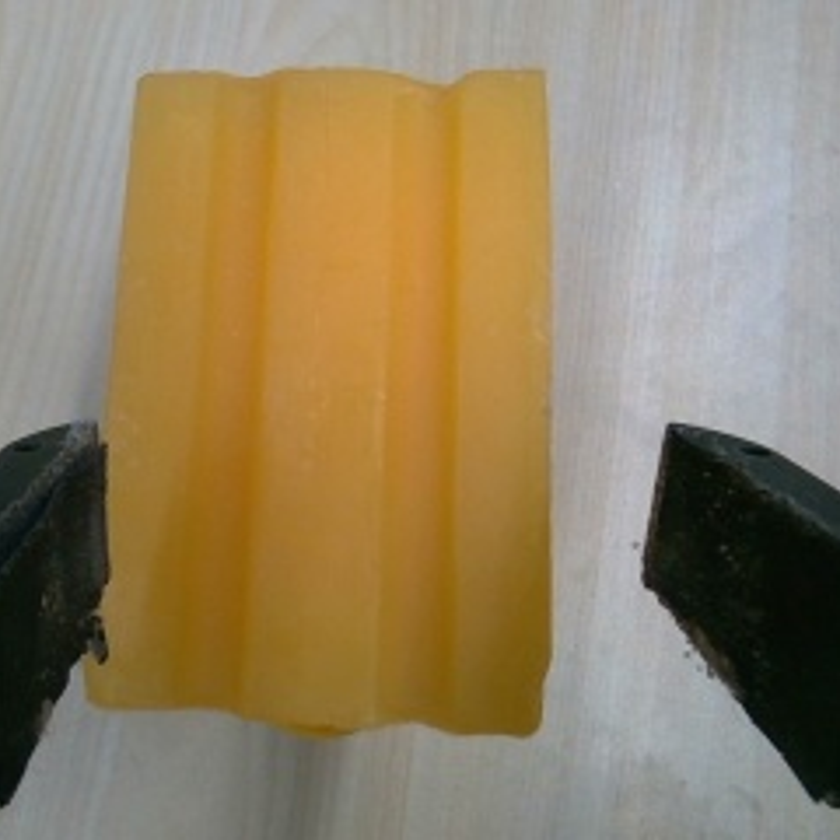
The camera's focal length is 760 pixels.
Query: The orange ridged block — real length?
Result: Approximately 10.7 cm.
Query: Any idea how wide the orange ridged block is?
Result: Approximately 6.9 cm.
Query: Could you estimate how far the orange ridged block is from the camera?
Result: Approximately 11.9 cm.
